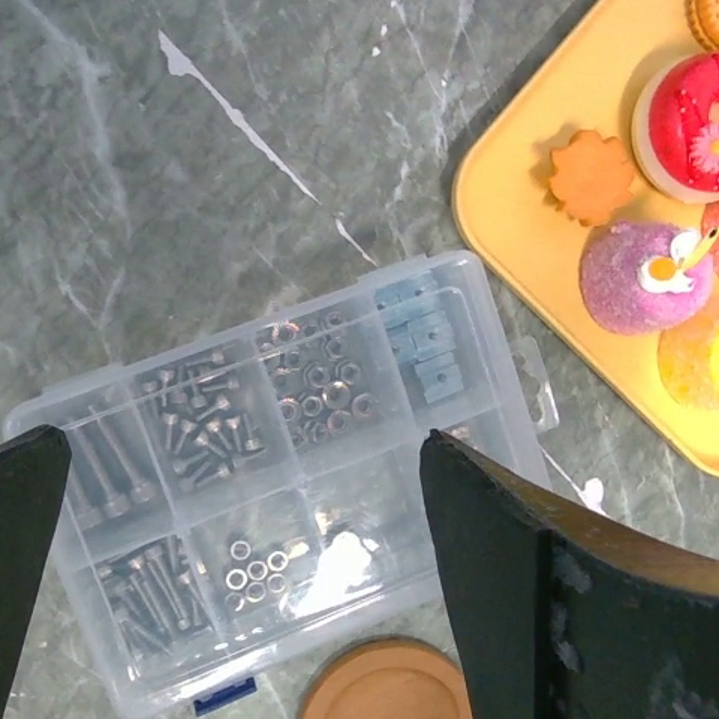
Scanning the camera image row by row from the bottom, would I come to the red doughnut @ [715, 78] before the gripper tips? No.
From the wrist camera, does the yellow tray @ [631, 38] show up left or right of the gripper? Right.
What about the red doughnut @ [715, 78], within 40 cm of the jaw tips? Yes.
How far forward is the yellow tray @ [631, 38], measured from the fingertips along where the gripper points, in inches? Roughly 9.5 in.
